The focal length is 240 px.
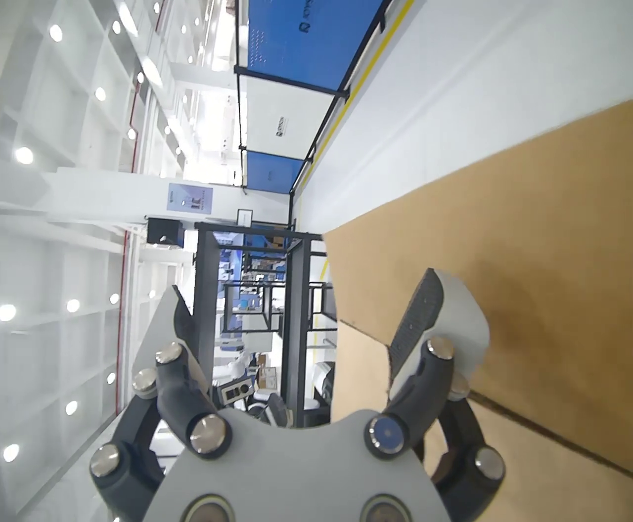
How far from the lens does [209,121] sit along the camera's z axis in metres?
4.786

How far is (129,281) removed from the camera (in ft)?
14.263

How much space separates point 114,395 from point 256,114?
5308mm

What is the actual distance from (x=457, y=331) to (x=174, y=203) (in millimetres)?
3731

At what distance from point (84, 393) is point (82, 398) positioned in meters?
0.071

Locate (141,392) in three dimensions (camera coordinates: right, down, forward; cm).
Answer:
(-5.2, 4.1, 7.2)

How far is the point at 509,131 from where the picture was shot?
2.576ft

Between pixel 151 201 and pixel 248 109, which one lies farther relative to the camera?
pixel 151 201

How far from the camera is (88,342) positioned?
153.89 inches

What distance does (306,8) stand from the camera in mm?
1456

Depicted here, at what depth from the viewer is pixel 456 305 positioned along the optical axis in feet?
0.252

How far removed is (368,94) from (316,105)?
0.647 meters

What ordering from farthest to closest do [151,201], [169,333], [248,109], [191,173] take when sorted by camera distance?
[191,173] → [151,201] → [248,109] → [169,333]

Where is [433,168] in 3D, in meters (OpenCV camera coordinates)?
(0.604, -0.448, 1.126)

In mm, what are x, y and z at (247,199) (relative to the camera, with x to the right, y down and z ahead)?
(-926, -892, 3499)

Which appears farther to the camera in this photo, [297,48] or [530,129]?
[297,48]

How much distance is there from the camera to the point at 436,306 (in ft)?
0.260

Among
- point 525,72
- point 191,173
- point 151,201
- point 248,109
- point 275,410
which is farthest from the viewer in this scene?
point 191,173

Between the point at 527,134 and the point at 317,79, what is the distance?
71.76 inches

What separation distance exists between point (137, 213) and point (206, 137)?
102.04 inches

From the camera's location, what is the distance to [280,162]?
9.973ft

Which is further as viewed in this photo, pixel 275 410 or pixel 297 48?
pixel 297 48

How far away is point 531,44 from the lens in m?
0.685
